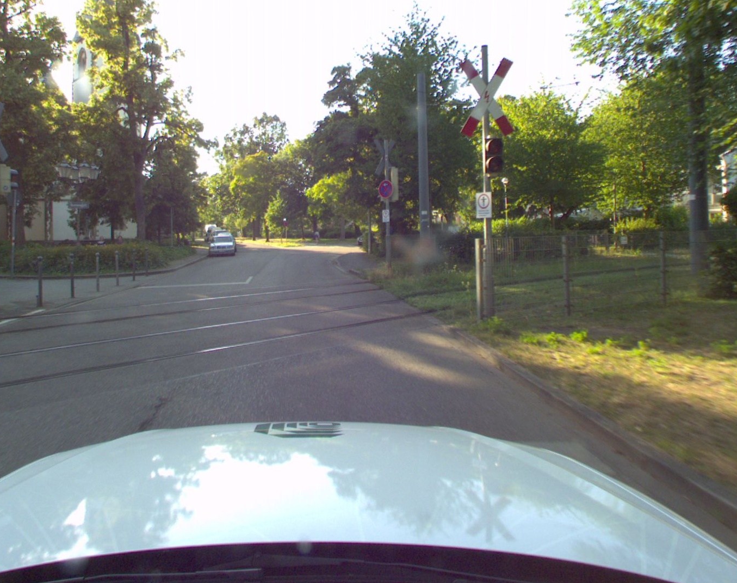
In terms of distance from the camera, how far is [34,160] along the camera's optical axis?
22.0 metres

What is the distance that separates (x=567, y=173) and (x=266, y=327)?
2351 cm

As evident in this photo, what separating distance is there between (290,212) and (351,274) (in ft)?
154

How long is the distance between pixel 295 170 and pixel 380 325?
69.3 m

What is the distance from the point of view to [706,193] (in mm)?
13277

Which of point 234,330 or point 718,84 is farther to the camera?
point 718,84

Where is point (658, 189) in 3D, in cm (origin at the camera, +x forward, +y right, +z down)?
(3248, 1618, -591)

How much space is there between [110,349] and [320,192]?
52.2 metres

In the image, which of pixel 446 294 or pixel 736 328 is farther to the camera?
pixel 446 294

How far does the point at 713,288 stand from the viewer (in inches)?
450

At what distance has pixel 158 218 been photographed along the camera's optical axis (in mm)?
35368

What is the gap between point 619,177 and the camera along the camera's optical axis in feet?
114

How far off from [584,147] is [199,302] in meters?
21.7

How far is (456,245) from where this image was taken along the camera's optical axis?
68.9ft

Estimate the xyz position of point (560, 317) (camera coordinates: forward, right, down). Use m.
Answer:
(8.49, 2.75, 0.32)

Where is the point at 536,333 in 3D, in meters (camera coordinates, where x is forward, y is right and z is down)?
(7.30, 2.06, 0.49)

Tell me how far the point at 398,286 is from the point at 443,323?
4.46m

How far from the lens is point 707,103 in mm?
11172

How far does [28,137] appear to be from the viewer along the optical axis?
2364 centimetres

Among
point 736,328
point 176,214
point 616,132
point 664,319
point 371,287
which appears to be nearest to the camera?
point 736,328

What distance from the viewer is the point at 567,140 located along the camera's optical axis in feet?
87.0

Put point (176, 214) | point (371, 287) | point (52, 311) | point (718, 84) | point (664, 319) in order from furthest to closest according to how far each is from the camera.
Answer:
point (176, 214)
point (371, 287)
point (718, 84)
point (52, 311)
point (664, 319)

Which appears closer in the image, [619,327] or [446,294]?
[619,327]
